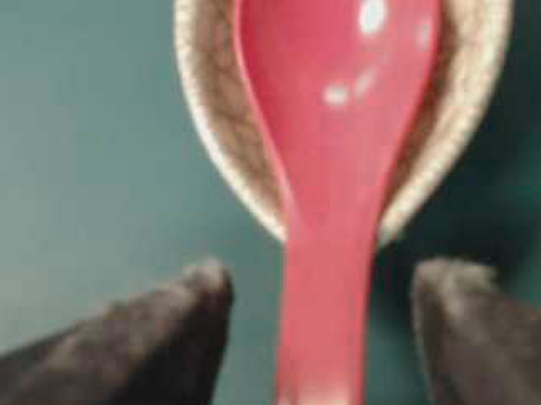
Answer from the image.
(1) how far away is the point at (41, 248) from the camera in this shot
Solution: 21.7 centimetres.
(2) Distance from camera: which is greater, the point at (170, 39) or the spoon near (330, 123)?
Solution: The point at (170, 39).
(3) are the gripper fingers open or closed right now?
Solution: The gripper fingers are open.
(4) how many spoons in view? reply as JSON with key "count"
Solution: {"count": 1}
(5) Which object, the point at (397, 5) or the point at (57, 44), has more distance to the camera?
Solution: The point at (57, 44).
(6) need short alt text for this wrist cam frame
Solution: Red spoon resting on a bowl between gripper fingers
(7) Please estimate how far the spoon near (330, 123) lies from the point at (397, 5).
Solution: 2.7 centimetres.
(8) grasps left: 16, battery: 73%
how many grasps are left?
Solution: 16 grasps
